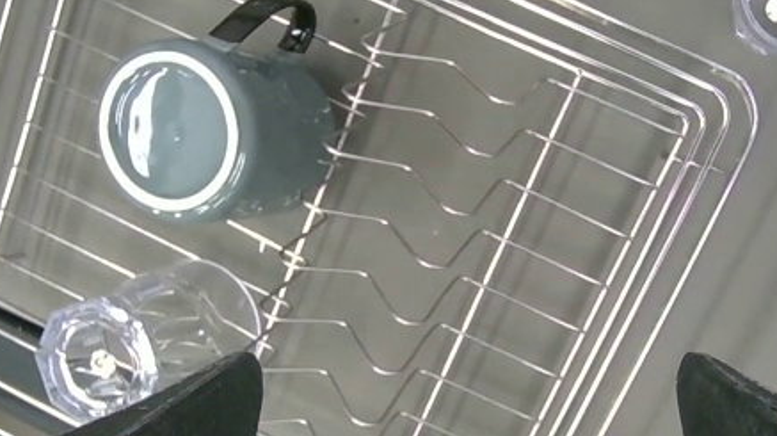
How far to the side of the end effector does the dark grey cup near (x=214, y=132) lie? Left by 12cm.
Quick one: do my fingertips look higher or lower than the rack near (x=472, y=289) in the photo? Lower.
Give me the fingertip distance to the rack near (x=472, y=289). 27cm.
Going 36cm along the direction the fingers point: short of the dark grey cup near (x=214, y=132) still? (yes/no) No.
